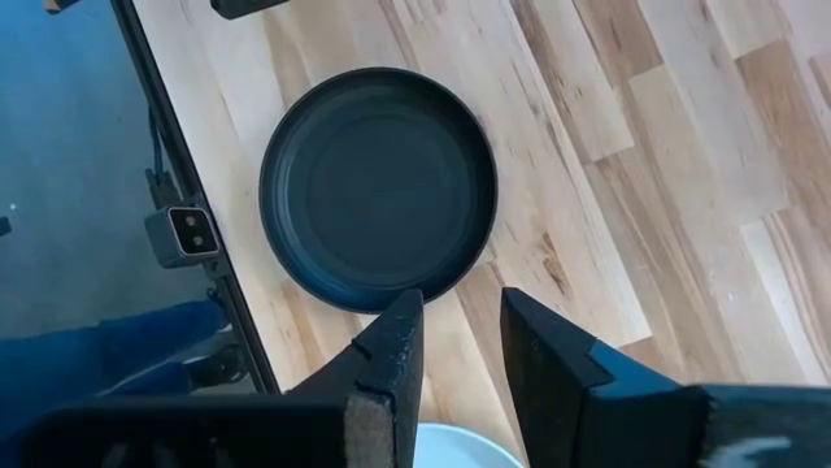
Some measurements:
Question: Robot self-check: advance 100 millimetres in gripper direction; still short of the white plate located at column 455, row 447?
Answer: Yep.

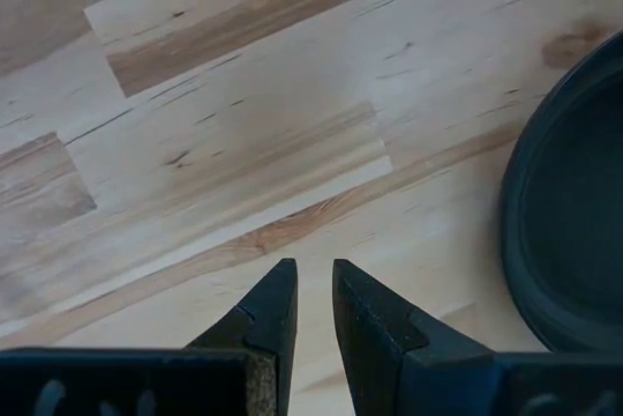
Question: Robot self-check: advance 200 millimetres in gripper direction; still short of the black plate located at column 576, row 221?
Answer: Nope.

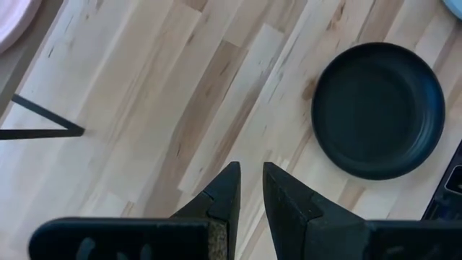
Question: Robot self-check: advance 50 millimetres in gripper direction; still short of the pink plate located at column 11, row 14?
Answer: Yep.

